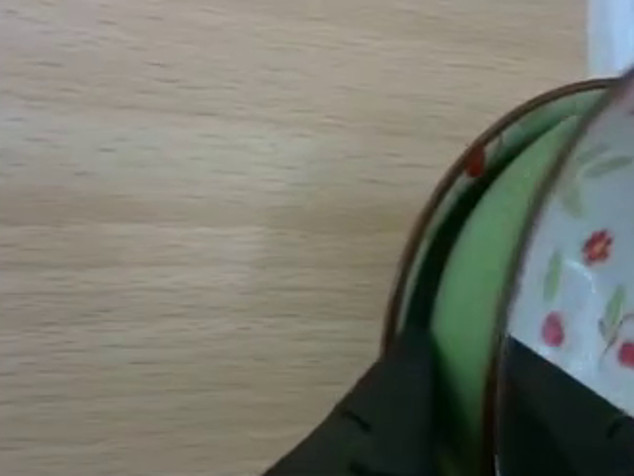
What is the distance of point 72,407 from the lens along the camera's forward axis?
146 mm

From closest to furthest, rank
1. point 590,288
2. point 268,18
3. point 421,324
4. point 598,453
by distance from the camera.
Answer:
point 598,453
point 421,324
point 590,288
point 268,18

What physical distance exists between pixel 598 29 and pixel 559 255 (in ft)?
0.33

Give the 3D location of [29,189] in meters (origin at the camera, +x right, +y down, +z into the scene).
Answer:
(-0.063, -0.011, 0.150)

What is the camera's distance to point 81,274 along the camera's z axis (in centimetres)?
15.0

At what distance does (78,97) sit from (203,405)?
3.08 inches

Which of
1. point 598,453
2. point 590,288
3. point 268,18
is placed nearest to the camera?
point 598,453

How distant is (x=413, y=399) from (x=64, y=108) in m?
0.12

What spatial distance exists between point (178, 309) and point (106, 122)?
4.7 cm

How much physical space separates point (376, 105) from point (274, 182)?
0.04m

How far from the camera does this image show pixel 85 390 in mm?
147

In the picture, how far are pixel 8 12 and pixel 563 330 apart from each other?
0.14m

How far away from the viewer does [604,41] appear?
0.627 feet

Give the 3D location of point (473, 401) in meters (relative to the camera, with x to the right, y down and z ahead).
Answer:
(0.022, 0.023, 0.084)

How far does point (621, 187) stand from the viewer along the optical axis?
0.13 meters

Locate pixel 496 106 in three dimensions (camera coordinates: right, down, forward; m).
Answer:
(0.054, -0.039, 0.181)

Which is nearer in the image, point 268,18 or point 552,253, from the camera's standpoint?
point 552,253

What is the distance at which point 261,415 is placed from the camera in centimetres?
15.7

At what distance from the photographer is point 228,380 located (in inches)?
6.16

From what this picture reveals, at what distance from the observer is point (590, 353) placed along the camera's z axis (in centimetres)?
13.5

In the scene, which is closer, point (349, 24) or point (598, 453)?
point (598, 453)

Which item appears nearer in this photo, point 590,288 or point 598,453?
point 598,453

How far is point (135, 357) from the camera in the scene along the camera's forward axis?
5.94 inches
